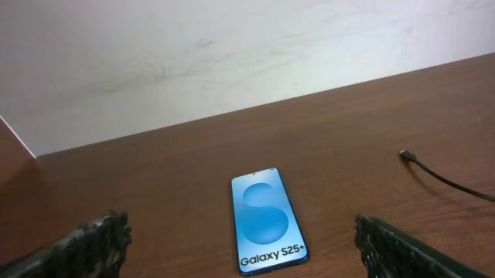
I'm the arm. In my wrist camera, how far is the phone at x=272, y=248 above or below where I'm pointing in cm?
15.5 centimetres down.
Left of the end effector or right of it, where's the phone?
Right.
Question for the scene: gripper goes 7 centimetres ahead in its facing direction — is the phone still beyond it?
Yes.
